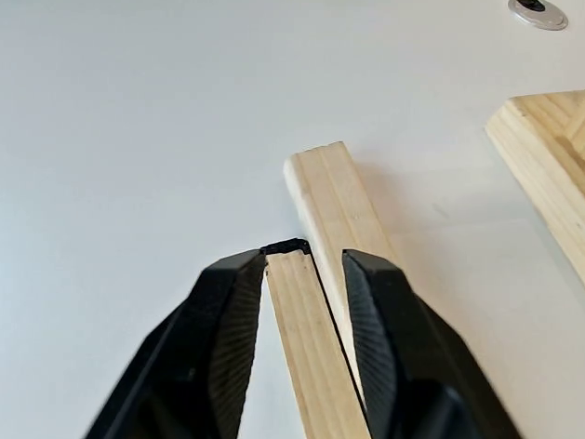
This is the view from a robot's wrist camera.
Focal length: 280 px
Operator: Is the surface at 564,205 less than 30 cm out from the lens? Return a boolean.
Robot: True
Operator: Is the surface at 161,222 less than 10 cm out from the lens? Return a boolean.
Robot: False
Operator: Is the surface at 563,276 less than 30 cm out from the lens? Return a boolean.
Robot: True
